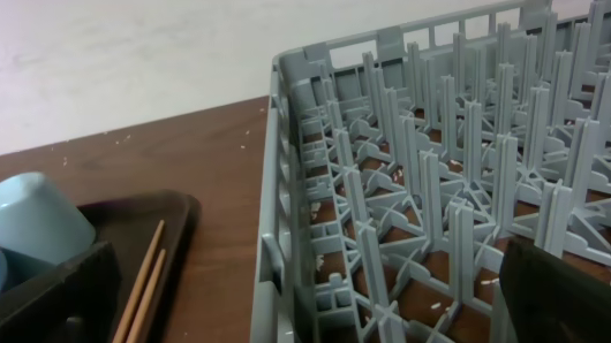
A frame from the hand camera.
how far left or right do the fingers have to go to be in line with the light-blue cup @ (34,213)
I need it in inches. A rough figure will do. Tell me briefly.
=> Something like 10 inches to the left.
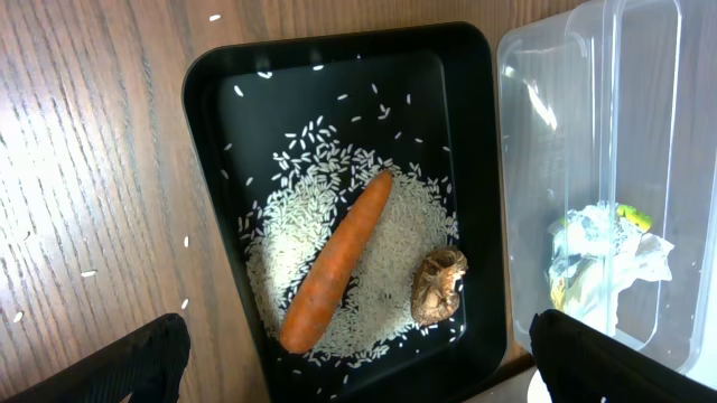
how far left or right do the fingers have to go to be in line with the black tray @ (214,134)
I need it in inches. A rough figure will do. Tell me briefly.
=> Something like 3 inches to the left.
